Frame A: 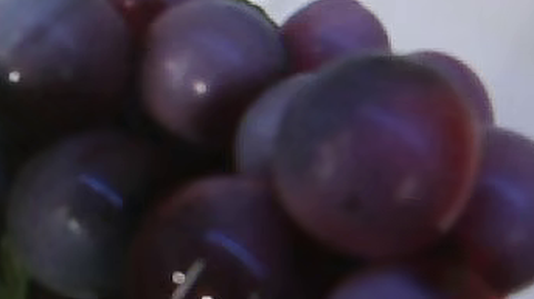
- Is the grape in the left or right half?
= right
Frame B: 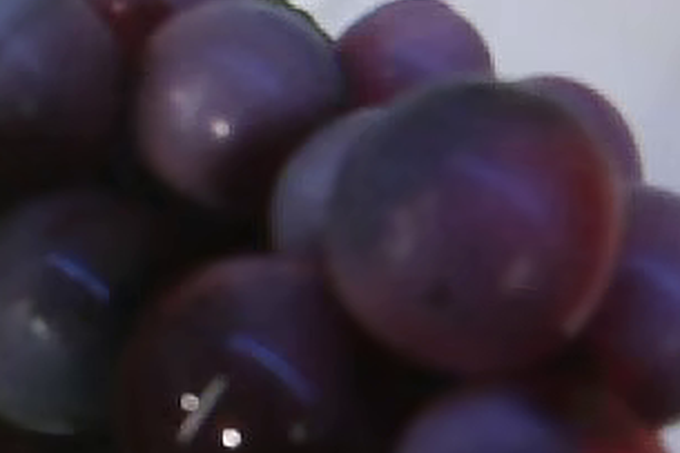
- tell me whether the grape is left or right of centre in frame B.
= right
